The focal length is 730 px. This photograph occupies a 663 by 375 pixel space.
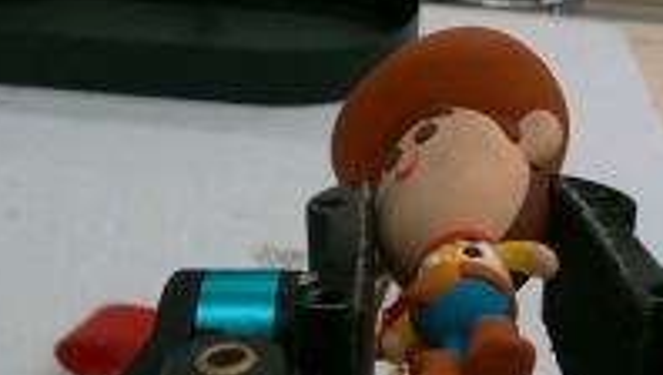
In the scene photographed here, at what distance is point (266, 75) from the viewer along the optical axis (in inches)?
14.07

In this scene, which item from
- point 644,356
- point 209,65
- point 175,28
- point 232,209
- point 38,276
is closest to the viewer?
point 644,356

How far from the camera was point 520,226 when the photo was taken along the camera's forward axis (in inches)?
4.30

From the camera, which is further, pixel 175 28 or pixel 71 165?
pixel 175 28

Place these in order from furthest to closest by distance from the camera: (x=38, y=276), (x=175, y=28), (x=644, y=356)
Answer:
(x=175, y=28) > (x=38, y=276) > (x=644, y=356)

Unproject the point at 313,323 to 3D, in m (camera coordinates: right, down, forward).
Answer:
(-0.002, 0.014, 0.076)

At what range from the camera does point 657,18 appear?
249.8 centimetres

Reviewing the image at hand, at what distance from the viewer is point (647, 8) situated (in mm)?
2513

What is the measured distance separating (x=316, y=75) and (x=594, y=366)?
0.29m

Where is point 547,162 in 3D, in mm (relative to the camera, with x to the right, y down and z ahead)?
(37, -4, 122)

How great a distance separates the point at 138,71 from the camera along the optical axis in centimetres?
36.6

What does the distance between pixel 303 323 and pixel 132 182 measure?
9.50 inches

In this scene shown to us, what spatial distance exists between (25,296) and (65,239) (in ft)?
0.10

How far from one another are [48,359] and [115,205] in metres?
0.08

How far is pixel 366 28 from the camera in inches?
18.09

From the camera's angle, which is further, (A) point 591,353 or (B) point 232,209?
(B) point 232,209

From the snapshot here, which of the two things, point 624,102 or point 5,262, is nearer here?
point 5,262

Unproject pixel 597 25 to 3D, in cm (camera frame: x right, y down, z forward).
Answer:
(17.7, -10.8, 47.4)

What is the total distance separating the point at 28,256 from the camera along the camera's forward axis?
0.863 ft

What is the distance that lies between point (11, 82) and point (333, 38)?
178mm

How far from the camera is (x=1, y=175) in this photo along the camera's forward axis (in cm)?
30.9

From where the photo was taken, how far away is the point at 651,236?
272 millimetres

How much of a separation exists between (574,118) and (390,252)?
0.916 ft
